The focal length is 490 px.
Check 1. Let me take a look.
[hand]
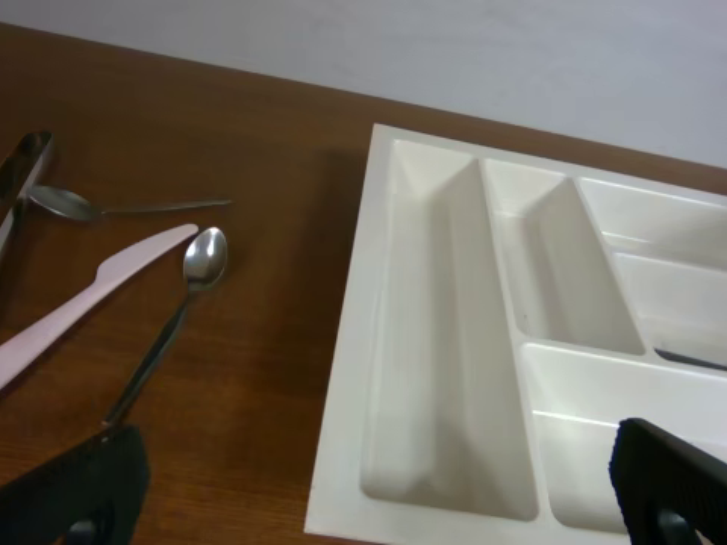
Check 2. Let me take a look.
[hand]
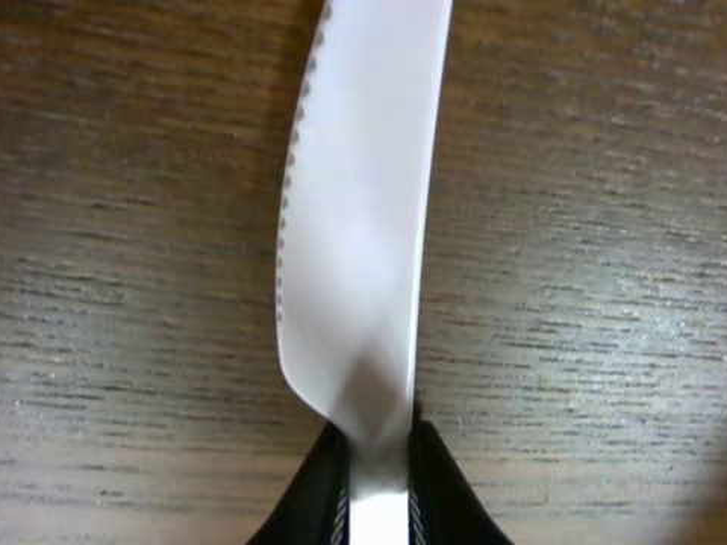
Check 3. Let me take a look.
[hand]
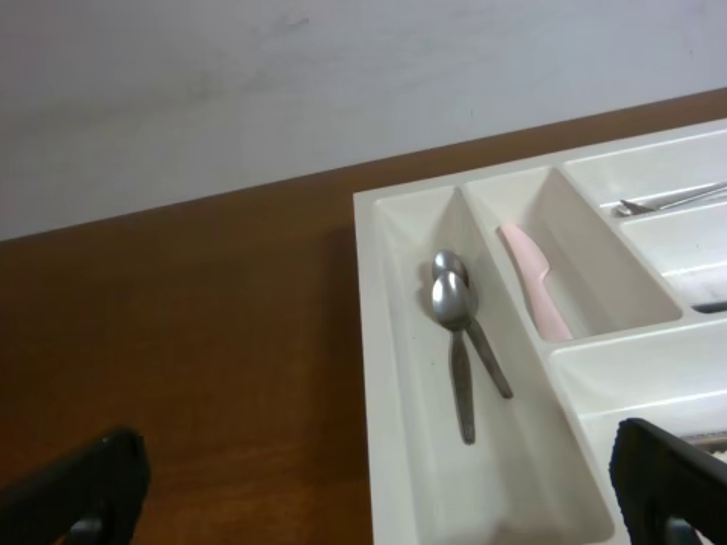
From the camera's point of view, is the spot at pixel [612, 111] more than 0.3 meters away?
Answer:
Yes
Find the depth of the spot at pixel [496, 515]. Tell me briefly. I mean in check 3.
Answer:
Depth: 0.237 meters.
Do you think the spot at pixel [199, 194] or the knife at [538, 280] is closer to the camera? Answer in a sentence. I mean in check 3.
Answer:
The knife at [538, 280] is nearer.
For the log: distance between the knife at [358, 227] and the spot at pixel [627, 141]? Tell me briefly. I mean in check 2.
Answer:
Looks like 0.042 meters.
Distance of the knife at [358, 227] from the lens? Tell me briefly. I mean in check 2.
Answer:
0.074 meters, roughly.
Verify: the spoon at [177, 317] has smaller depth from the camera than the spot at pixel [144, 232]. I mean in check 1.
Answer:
Yes
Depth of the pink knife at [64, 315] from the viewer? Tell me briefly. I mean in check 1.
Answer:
Roughly 0.276 meters.
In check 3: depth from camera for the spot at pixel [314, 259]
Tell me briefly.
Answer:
Depth: 0.462 meters.
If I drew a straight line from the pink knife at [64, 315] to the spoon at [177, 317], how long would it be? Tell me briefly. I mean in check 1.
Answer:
0.058 meters or so.
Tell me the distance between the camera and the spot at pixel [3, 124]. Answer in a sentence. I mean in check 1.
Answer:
It's 0.412 meters away.
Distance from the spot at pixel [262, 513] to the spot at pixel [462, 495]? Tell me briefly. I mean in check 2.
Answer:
roughly 0.060 meters
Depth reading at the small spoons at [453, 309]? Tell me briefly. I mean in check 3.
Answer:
0.344 meters, roughly.
